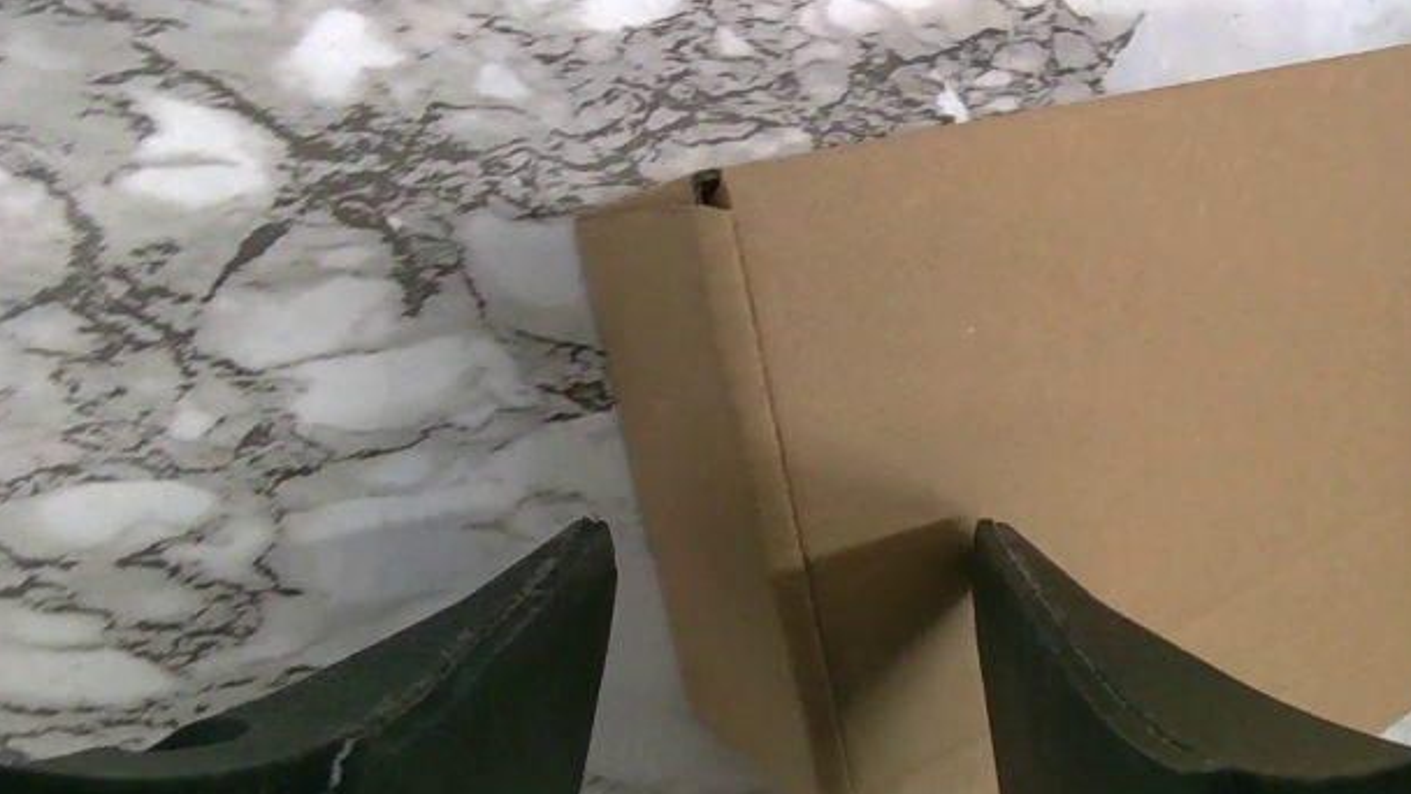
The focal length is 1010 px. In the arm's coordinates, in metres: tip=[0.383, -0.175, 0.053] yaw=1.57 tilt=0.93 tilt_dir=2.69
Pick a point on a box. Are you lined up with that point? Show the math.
Box: at (1105, 321)
Where the gripper would land if it went straight down: (789, 542)
Error right in the picture ≈ 0.049 m
Error up in the picture ≈ 0.032 m
Picture right, in the arm's axes = (cos(yaw), sin(yaw)) = (cos(1.57), sin(1.57)) = (0.001, 1.000)
Picture up, in the arm's axes = (-sin(yaw), cos(yaw)) = (-1.000, 0.001)
Move = error right · picture right + error up · picture up = 0.049 · (0.001, 1.000) + 0.032 · (-1.000, 0.001) = (-0.032, 0.049) m
Goal = tip + move = (0.383, -0.175) + (-0.032, 0.049) = (0.351, -0.126) m
Length of the move = √((-0.032)² + 0.049²) = 0.059 m
Lined up (within 0.02 m)? 0.059 ≥ 0.02, so no
